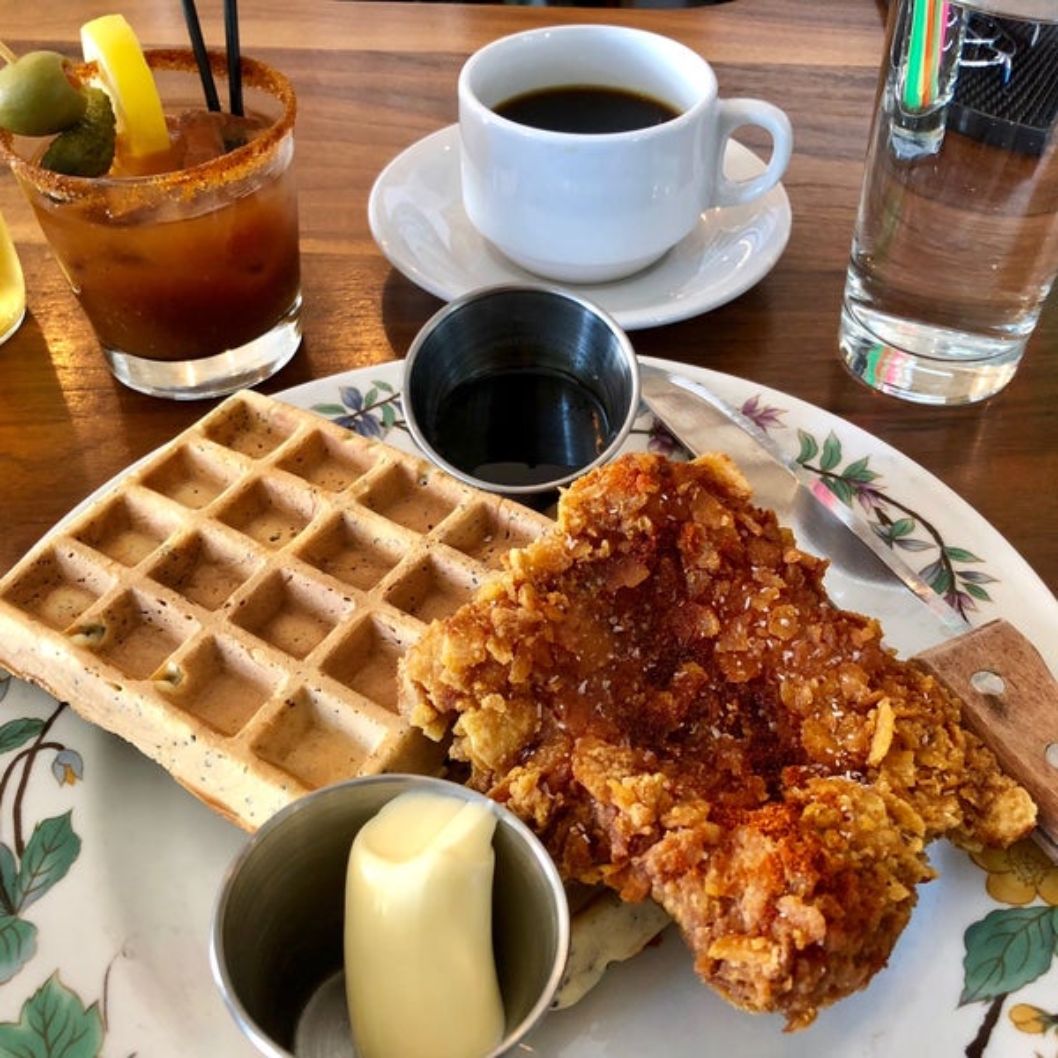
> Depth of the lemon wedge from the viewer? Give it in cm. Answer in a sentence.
The lemon wedge is at a depth of 48.9cm.
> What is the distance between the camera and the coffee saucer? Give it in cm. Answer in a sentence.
The coffee saucer sits 56.2cm from the camera.
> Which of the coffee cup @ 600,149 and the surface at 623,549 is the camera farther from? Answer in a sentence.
When the coffee cup @ 600,149 and the surface at 623,549 are compared by camera distance, the farther is the coffee cup @ 600,149.
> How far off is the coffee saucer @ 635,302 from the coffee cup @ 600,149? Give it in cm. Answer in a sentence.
A string stretched from the coffee cup @ 600,149 to the coffee saucer @ 635,302 would measure 5.9cm.
